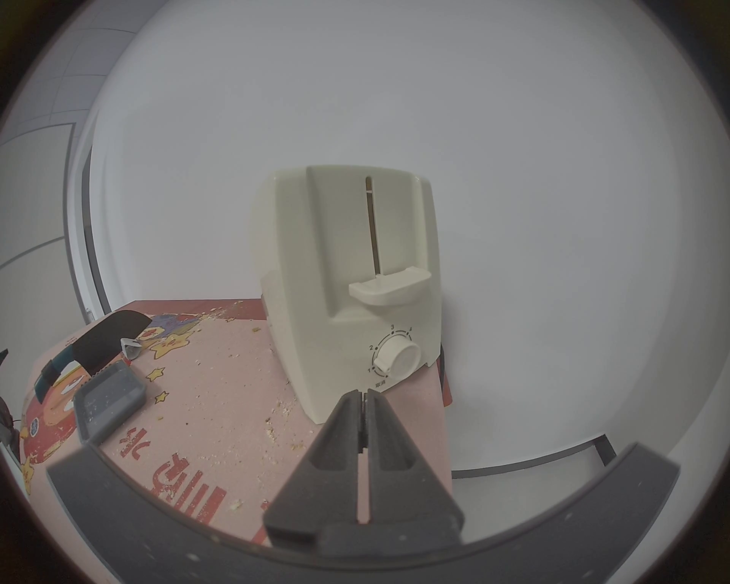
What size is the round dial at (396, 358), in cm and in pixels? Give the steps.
Actual span ≈ 2.7 cm
Endpoints: (385, 374), (410, 340)
Span in the image = √((410 - 385)² + (374 - 340)²) = 42 px
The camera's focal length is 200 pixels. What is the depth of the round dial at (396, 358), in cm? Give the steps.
Distance from the camera = focal length · actual span / span in the image = 200 · 2.7 / 42 = 12.9 cm
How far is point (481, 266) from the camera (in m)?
0.30
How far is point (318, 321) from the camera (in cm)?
10.1
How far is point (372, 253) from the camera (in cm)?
11.4
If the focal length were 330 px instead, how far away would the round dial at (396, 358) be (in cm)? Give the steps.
Distance from the camera = focal length · actual span / span in the image = 330 · 2.7 / 42 = 21.2 cm
